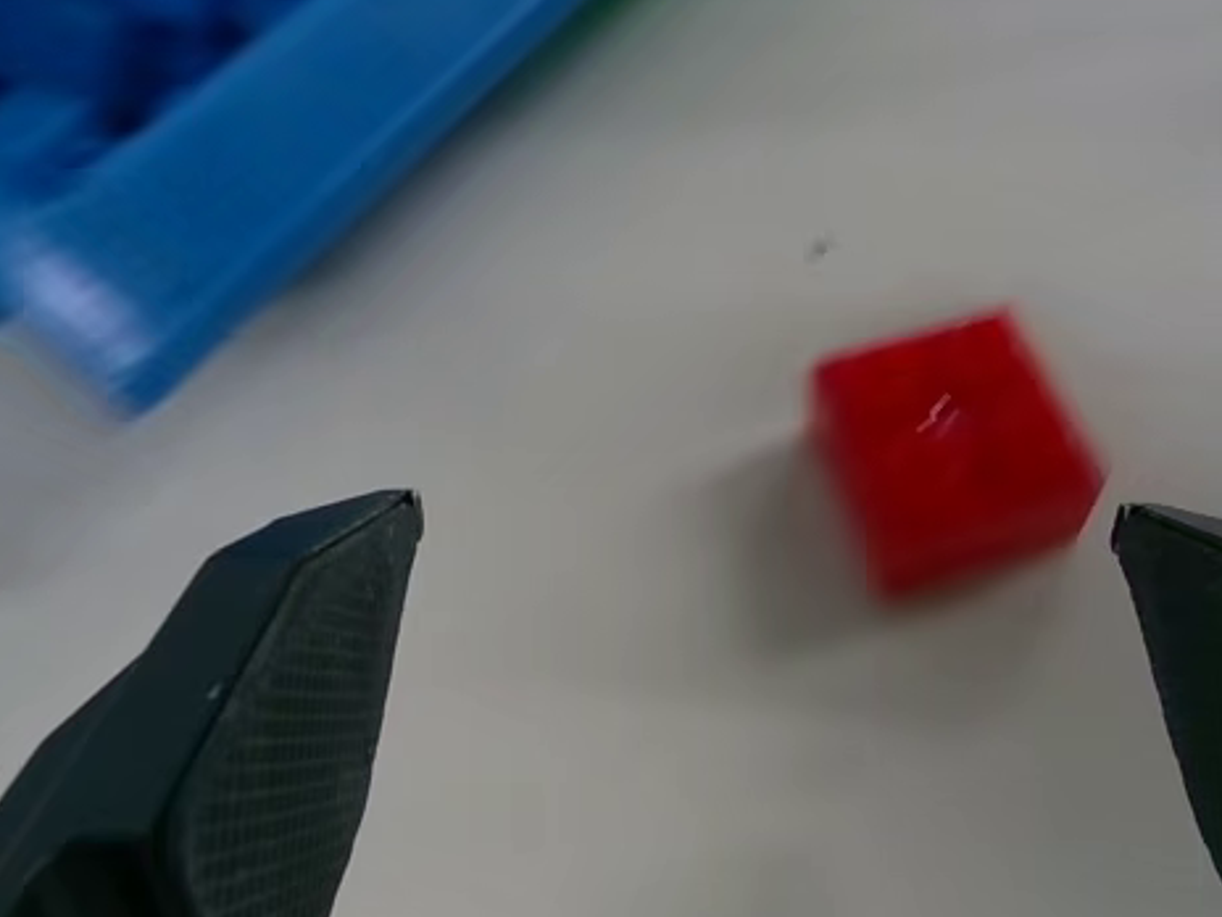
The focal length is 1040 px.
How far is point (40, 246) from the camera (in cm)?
15.2
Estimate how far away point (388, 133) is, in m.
0.172
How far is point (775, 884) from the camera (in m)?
0.123
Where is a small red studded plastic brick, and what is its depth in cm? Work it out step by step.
Location: (952, 449)
Opposite edges: (912, 335), (1000, 566)
Apparent span = sqrt((1000 - 912)**2 + (566 - 335)**2) = 247 px
True span ~ 3.6 cm
Depth = focal length * true span / apparent span = 1040 * 3.6 / 247 = 15.2 cm
